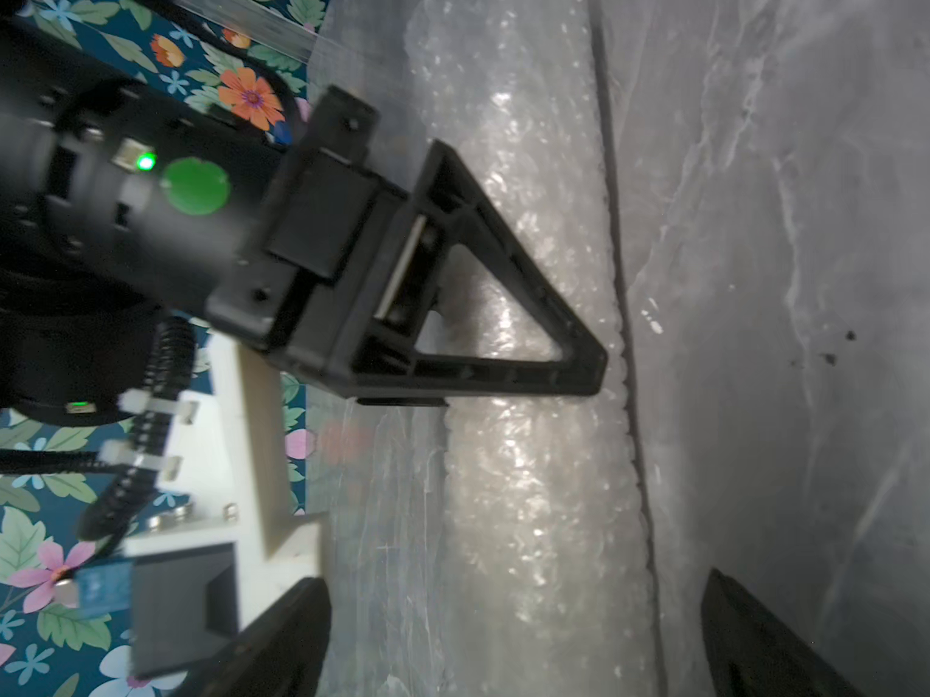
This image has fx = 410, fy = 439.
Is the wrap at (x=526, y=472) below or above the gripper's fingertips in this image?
above

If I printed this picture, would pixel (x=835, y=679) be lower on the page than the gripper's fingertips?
yes

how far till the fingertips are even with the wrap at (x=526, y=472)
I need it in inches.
1.8 inches

